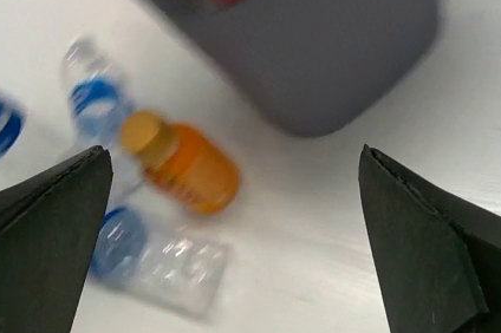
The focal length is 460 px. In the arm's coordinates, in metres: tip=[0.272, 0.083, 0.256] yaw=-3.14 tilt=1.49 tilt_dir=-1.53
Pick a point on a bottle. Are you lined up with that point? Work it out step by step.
Bottle: pixel (181, 162)
Spot straight below the gripper: (384, 300)
Offset right in the picture ≈ -0.129 m
Offset up in the picture ≈ 0.098 m
Picture right, in the arm's axes = (cos(yaw), sin(yaw)) = (cos(-3.14), sin(-3.14)) = (-1.000, -0.002)
Picture up, in the arm's axes = (-sin(yaw), cos(yaw)) = (0.002, -1.000)
Move = offset right × picture right + offset up × picture up = -0.129 × (-1.000, -0.002) + 0.098 × (0.002, -1.000) = (0.129, -0.098) m
Goal = tip + move = (0.272, 0.083) + (0.129, -0.098) = (0.401, -0.015) m
Length of the move = √(0.129² + (-0.098)²) = 0.162 m
Lined up (within 0.02 m)? 0.162 ≥ 0.02, so no
